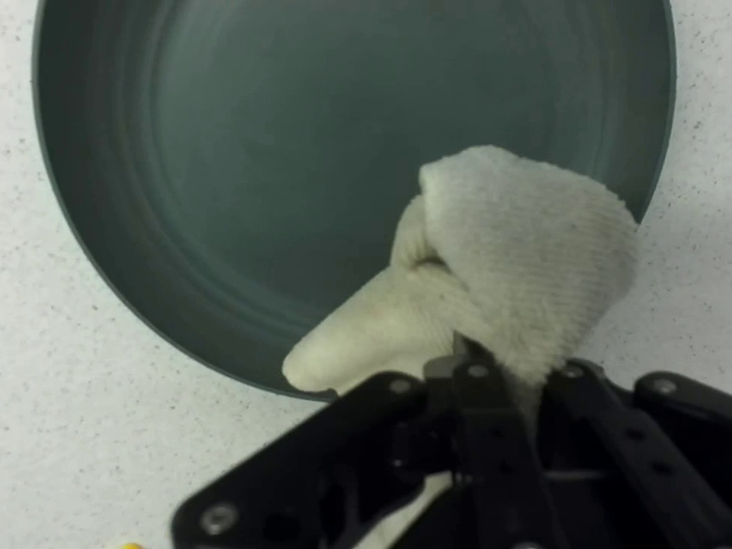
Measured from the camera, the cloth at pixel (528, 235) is 13.8 centimetres away.
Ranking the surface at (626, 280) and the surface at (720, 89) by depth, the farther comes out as the surface at (720, 89).
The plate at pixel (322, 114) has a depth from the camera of 25.4 centimetres.
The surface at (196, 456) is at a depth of 33.7 centimetres.
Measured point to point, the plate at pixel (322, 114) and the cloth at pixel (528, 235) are 14.4 centimetres apart.
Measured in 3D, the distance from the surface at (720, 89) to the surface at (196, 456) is 34.2 centimetres.
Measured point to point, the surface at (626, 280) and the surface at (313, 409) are 22.5 centimetres apart.
